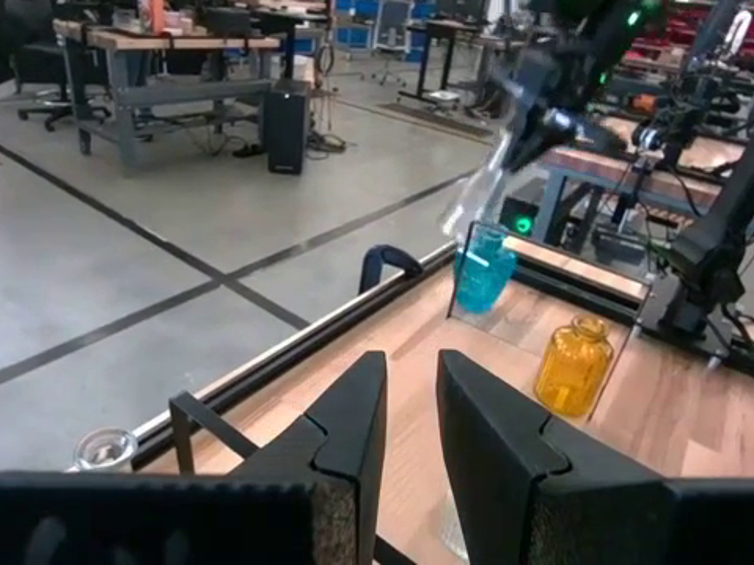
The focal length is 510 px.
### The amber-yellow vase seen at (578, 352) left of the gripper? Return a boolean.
False

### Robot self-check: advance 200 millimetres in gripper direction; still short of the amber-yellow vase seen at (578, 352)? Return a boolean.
True

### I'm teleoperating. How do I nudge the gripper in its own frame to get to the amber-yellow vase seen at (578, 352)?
Right by 195 millimetres, down by 178 millimetres, forward by 356 millimetres

